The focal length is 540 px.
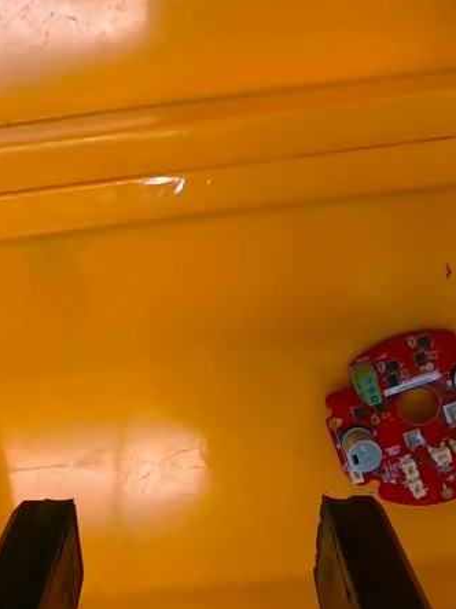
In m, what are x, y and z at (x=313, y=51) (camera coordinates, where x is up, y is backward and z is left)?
(0.105, -0.218, -0.036)

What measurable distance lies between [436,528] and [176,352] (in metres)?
0.180

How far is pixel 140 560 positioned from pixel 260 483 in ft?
0.277

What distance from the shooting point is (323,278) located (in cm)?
25.6

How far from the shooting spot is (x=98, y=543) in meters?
0.309

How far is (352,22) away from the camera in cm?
21.5

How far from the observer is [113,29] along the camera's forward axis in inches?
8.31

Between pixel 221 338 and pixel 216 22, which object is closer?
pixel 216 22

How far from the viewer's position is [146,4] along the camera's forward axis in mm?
208

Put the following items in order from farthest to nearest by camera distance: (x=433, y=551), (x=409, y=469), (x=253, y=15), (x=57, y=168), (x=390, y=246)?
(x=433, y=551), (x=409, y=469), (x=390, y=246), (x=253, y=15), (x=57, y=168)

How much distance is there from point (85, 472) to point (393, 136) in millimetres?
226

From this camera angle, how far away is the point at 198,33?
0.213 meters

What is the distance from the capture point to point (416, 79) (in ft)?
0.722

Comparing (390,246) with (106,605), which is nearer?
(390,246)

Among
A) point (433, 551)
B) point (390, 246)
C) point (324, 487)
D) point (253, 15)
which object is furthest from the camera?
point (433, 551)

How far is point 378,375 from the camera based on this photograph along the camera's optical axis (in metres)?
0.272

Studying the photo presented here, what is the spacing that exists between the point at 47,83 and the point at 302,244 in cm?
13.2

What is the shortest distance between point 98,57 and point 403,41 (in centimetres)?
12.7

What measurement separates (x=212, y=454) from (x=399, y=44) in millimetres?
214

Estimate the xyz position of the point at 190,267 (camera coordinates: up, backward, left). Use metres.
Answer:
(0.018, -0.251, 0.018)

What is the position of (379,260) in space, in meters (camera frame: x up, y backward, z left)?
(0.021, -0.255, -0.071)

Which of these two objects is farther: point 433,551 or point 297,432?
point 433,551

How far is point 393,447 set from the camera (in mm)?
280
